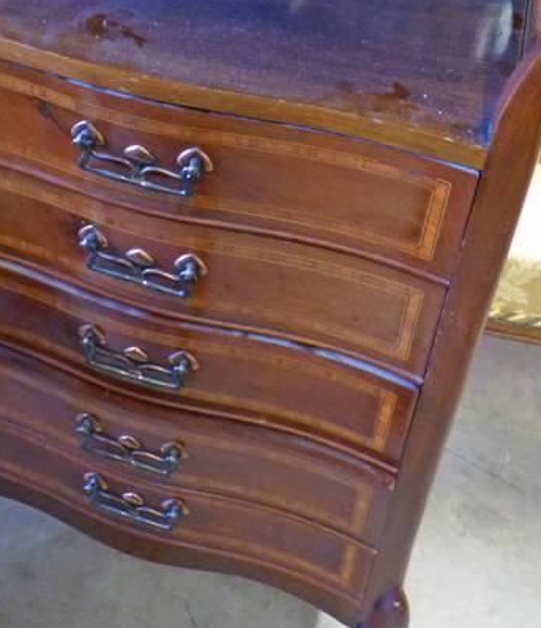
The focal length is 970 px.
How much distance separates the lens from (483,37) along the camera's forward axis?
2.28 feet

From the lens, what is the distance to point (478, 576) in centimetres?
133

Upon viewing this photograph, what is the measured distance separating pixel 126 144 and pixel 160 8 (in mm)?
111

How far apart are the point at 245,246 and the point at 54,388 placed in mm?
265

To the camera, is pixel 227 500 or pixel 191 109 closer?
pixel 191 109

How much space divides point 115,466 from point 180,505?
7 cm

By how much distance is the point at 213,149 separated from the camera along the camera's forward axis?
65 centimetres

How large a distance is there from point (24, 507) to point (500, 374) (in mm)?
756

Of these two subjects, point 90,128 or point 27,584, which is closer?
point 90,128

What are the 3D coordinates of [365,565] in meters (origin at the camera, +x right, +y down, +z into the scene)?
(0.08, 0.22, 0.91)

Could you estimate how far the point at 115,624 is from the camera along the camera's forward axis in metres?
1.22

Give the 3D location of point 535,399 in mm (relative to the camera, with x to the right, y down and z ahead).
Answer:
(404, 128, 1552)

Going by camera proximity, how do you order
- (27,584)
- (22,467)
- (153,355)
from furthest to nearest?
(27,584)
(22,467)
(153,355)

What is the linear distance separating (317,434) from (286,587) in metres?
0.23

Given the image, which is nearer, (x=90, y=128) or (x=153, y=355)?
(x=90, y=128)

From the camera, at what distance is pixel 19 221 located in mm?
767

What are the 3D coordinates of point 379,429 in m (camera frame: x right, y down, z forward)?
(0.09, 0.09, 0.80)

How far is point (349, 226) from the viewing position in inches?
26.6

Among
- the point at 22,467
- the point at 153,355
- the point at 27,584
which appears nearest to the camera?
the point at 153,355

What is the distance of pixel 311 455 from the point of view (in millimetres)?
839

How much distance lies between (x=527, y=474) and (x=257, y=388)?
76cm

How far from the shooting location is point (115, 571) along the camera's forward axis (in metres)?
1.28

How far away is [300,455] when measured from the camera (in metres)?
0.84
